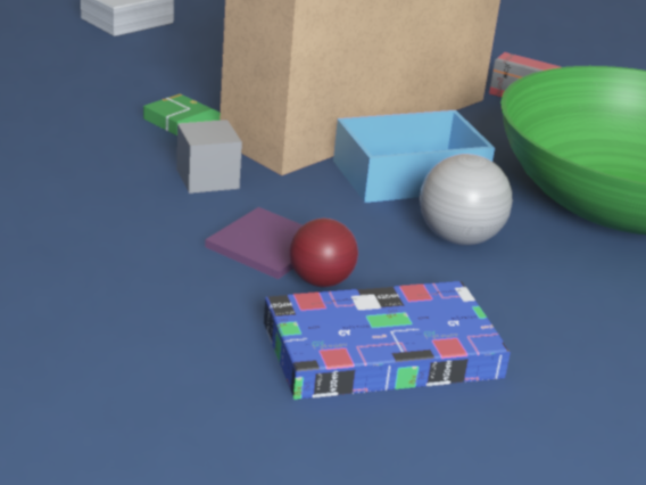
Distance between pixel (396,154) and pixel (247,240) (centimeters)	12.5
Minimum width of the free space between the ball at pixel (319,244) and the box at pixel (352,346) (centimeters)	1.8
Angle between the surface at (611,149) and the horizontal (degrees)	35
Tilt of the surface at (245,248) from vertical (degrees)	89
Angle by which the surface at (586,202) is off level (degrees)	56
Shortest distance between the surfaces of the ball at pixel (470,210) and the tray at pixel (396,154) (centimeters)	2.8
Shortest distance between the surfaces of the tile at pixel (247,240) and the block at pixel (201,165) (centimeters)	3.6
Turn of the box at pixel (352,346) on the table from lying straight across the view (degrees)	16
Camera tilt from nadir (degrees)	60
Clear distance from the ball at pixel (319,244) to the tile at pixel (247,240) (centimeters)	0.5
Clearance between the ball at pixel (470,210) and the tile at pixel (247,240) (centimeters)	6.0
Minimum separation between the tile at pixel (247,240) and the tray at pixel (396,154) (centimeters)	6.1
